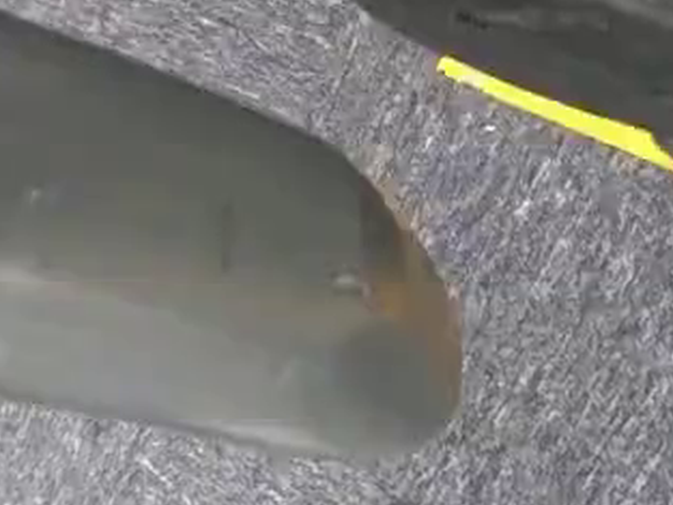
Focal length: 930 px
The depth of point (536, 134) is 73.7 cm.
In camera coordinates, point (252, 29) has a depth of 87.6 cm.
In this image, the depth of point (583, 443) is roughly 69.7 cm.
